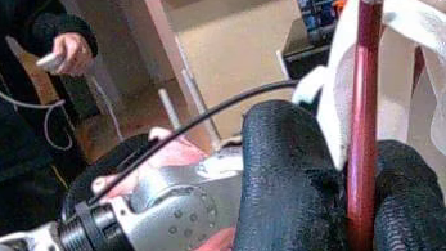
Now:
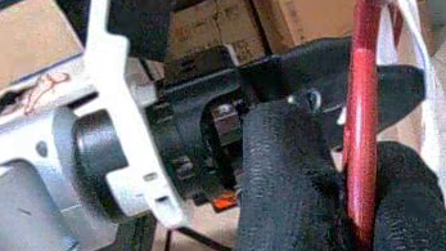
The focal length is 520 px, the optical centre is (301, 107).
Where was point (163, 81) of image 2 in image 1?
moved
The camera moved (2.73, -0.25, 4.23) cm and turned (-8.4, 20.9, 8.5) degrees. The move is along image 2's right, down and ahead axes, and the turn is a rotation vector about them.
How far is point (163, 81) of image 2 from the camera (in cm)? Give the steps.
Match in image 1: it moved, so can't triangulate
Estimated depth ≈ 21.2 cm
